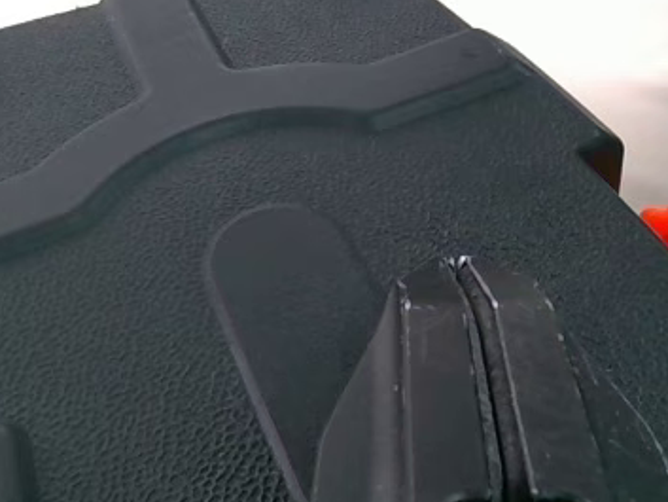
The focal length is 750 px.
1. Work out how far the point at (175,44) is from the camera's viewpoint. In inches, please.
5.9 inches
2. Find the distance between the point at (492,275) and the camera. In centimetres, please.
8.6 centimetres
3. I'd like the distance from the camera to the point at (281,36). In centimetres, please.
15.3 centimetres
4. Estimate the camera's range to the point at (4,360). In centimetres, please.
10.7 centimetres
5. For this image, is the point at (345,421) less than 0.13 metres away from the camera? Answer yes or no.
Yes
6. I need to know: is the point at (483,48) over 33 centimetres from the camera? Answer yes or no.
No
